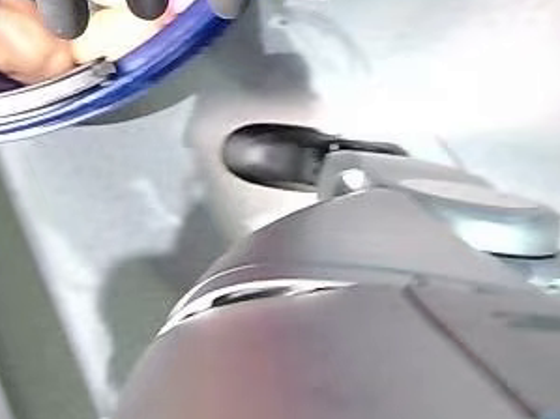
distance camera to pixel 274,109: 644 mm
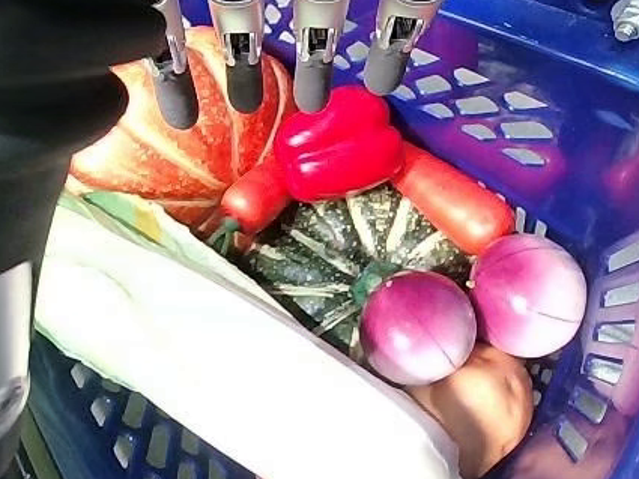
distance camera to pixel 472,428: 269 mm
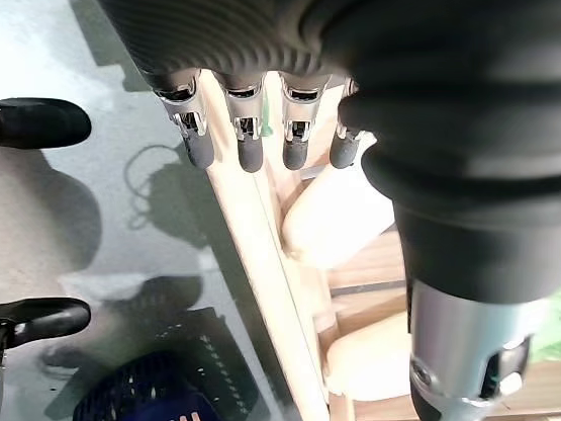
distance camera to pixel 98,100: 584 mm
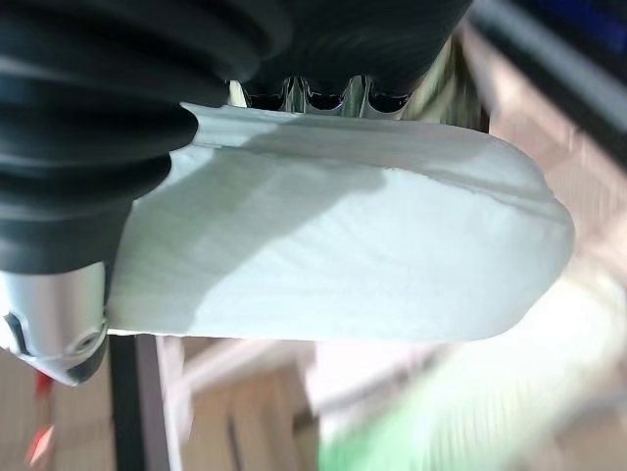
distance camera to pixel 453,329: 104 mm
